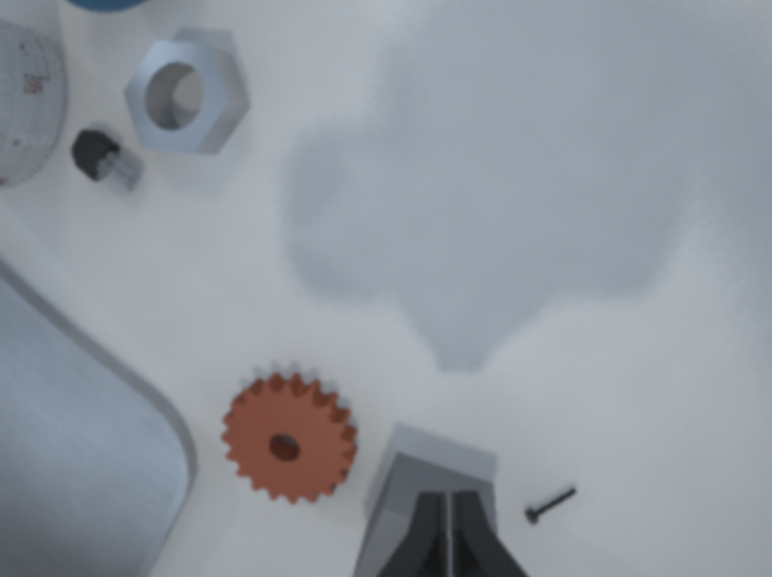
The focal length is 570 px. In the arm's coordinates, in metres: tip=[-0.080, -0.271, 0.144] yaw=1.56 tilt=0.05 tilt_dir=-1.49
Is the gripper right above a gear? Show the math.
Gear: pixel (304, 424)
Where the gripper would land: (455, 410)
Error right in the picture ≈ -0.055 m
Error up in the picture ≈ -0.001 m
Picture right, in the arm's axes = (cos(yaw), sin(yaw)) = (cos(1.56), sin(1.56)) = (0.011, 1.000)
Picture up, in the arm's axes = (-sin(yaw), cos(yaw)) = (-1.000, 0.011)
Move = error right × picture right + error up × picture up = -0.055 × (0.011, 1.000) + (-0.001) × (-1.000, 0.011) = (0.000, -0.055) m
Target = tip + move = (-0.080, -0.271) + (0.000, -0.055) = (-0.080, -0.326) m
Length of the move = √(0.000² + (-0.055)²) = 0.055 m
Lined up (within 0.02 m)? 0.055 ≥ 0.02, so no
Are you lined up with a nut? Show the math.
Nut: pixel (159, 97)
Where the gripper would land: (455, 410)
Error right in the picture ≈ -0.104 m
Error up in the picture ≈ 0.123 m
Picture right, in the arm's axes = (cos(yaw), sin(yaw)) = (cos(1.56), sin(1.56)) = (0.011, 1.000)
Picture up, in the arm's axes = (-sin(yaw), cos(yaw)) = (-1.000, 0.011)
Move = error right × picture right + error up × picture up = -0.104 × (0.011, 1.000) + 0.123 × (-1.000, 0.011) = (-0.124, -0.103) m
Target = tip + move = (-0.080, -0.271) + (-0.124, -0.103) = (-0.204, -0.374) m
Length of the move = √((-0.124)² + (-0.103)²) = 0.161 m
Lined up (within 0.02 m)? 0.161 ≥ 0.02, so no
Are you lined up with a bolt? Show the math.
Bolt: pixel (535, 513)
Where the gripper would land: (455, 410)
Error right in the picture ≈ 0.031 m
Error up in the picture ≈ -0.047 m
Picture right, in the arm's axes = (cos(yaw), sin(yaw)) = (cos(1.56), sin(1.56)) = (0.011, 1.000)
Picture up, in the arm's axes = (-sin(yaw), cos(yaw)) = (-1.000, 0.011)
Move = error right × picture right + error up × picture up = 0.031 × (0.011, 1.000) + (-0.047) × (-1.000, 0.011) = (0.047, 0.030) m
Target = tip + move = (-0.080, -0.271) + (0.047, 0.030) = (-0.033, -0.241) m
Length of the move = √(0.047² + 0.030²) = 0.056 m
Lined up (within 0.02 m)? 0.056 ≥ 0.02, so no
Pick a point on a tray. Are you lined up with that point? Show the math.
Tray: pixel (8, 424)
Where the gripper would land: (455, 410)
Error right in the picture ≈ -0.225 m
Error up in the picture ≈ -0.022 m
Picture right, in the arm's axes = (cos(yaw), sin(yaw)) = (cos(1.56), sin(1.56)) = (0.011, 1.000)
Picture up, in the arm's axes = (-sin(yaw), cos(yaw)) = (-1.000, 0.011)
Move = error right × picture right + error up × picture up = -0.225 × (0.011, 1.000) + (-0.022) × (-1.000, 0.011) = (0.020, -0.225) m
Target = tip + move = (-0.080, -0.271) + (0.020, -0.225) = (-0.060, -0.496) m
Length of the move = √(0.020² + (-0.225)²) = 0.226 m
Lined up (within 0.02 m)? 0.226 ≥ 0.02, so no
